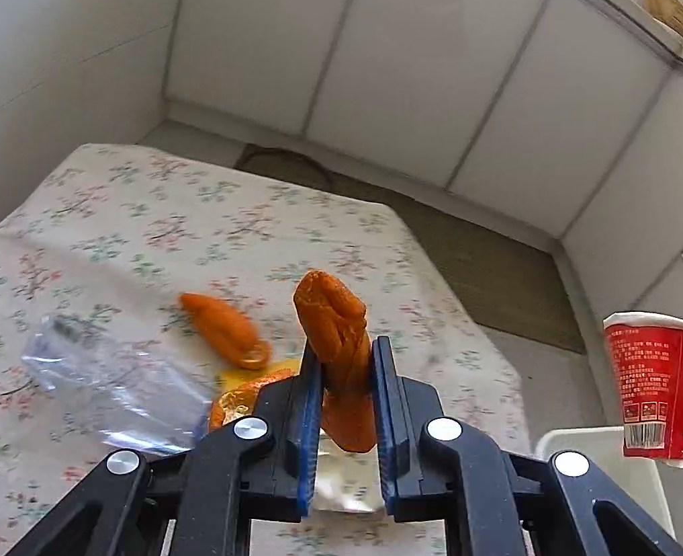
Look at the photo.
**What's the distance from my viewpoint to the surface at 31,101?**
Approx. 46.1 centimeters

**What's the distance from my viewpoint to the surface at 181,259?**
Approx. 38.0 centimeters

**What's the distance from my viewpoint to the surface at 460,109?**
Approx. 90.1 centimeters

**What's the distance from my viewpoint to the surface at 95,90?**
Approx. 63.2 centimeters

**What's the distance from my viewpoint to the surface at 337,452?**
Approx. 28.0 centimeters

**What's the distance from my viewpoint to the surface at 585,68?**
Approx. 76.7 centimeters

